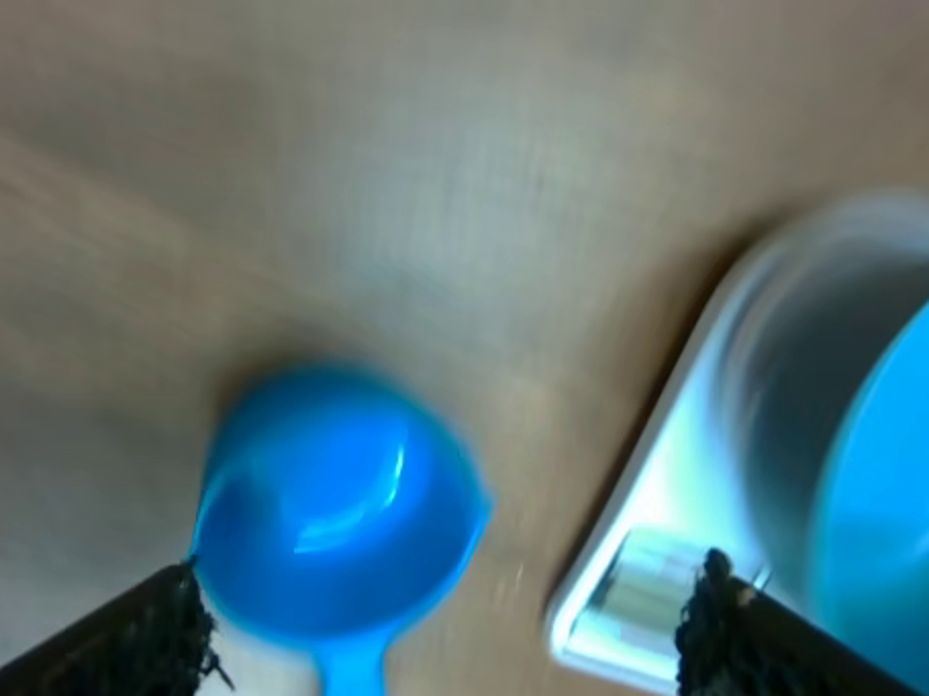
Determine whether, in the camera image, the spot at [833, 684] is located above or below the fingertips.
below
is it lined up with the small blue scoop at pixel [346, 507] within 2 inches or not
no
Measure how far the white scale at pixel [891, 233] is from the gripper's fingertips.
11 inches
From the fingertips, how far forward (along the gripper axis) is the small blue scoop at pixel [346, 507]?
5 inches
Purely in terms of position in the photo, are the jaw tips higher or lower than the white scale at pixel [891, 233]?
lower
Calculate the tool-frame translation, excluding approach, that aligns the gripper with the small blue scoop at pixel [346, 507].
left by 2 inches, down by 3 inches
